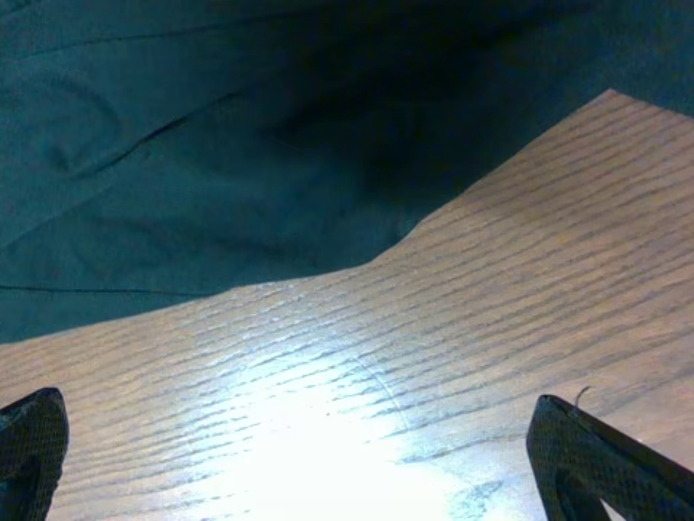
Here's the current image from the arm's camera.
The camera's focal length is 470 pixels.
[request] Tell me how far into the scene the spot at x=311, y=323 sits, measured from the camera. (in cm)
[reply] 20.3 cm.
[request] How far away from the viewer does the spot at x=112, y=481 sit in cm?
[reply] 21.6 cm, roughly.
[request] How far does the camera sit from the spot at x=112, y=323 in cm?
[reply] 20.9 cm from the camera.
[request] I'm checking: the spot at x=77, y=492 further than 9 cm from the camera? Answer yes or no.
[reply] yes
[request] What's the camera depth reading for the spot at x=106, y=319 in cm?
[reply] Around 20.9 cm.
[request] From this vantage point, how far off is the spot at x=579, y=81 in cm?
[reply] Roughly 18.7 cm from the viewpoint.
